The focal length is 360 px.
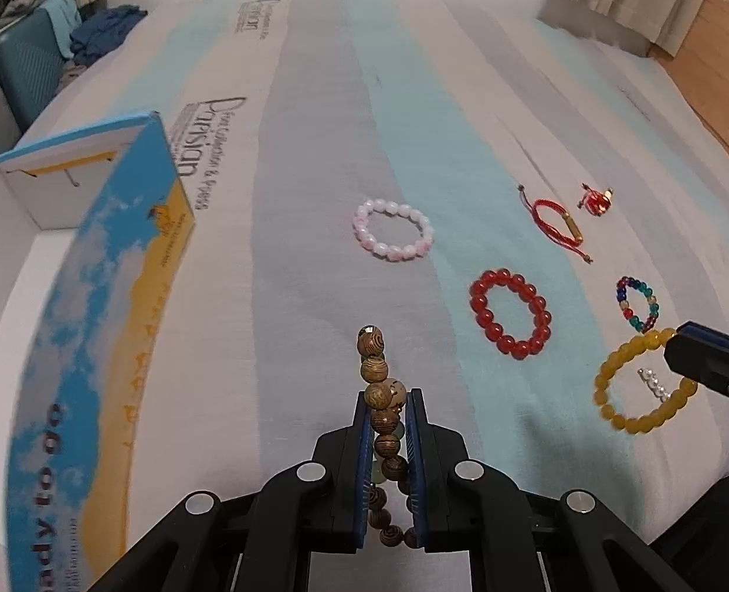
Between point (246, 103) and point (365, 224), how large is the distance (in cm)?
30.6

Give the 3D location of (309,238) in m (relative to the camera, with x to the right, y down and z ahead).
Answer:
(-0.047, -0.049, 0.303)

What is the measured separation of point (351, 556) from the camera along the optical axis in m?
0.176

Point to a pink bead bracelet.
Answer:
(393,230)

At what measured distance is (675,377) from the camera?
0.259 m

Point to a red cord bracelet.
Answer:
(559, 221)

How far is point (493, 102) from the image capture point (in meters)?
0.513

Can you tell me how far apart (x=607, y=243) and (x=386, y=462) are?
1.234 feet

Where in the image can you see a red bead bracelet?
[510, 312]

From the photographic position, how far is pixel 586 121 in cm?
54.5

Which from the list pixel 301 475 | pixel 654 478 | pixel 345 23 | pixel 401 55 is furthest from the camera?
pixel 345 23

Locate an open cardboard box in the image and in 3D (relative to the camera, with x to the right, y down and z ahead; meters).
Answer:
(98, 298), at (-0.152, -0.002, 0.166)

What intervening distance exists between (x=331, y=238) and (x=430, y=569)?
26.3cm

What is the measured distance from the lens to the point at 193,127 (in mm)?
407

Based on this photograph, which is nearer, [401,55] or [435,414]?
[435,414]

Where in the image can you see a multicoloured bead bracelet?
[639, 303]

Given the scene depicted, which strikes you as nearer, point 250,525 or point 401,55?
point 250,525

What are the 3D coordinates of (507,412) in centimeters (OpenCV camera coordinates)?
(10.3, 8.4, 23.7)

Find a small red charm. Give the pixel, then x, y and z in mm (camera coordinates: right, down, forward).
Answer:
(597, 201), at (286, -123, 371)

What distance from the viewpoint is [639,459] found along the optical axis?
218 mm

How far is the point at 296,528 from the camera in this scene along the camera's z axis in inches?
2.35

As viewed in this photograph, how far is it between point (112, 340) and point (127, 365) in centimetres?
2.6

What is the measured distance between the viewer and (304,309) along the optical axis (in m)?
0.264
